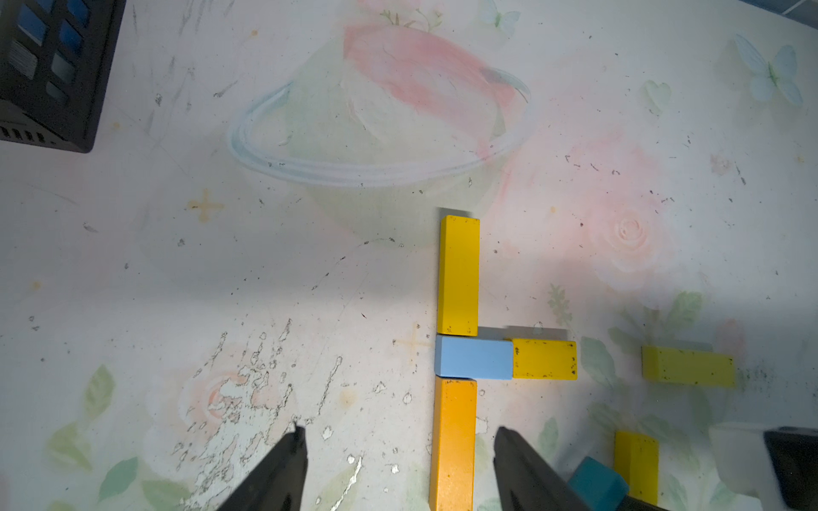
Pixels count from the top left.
At its longest, the light blue block at x=467, y=357 measures roughly 0.06 meters.
Relative to the camera, the long yellow plank at x=669, y=364 sits at a depth of 0.26 meters.
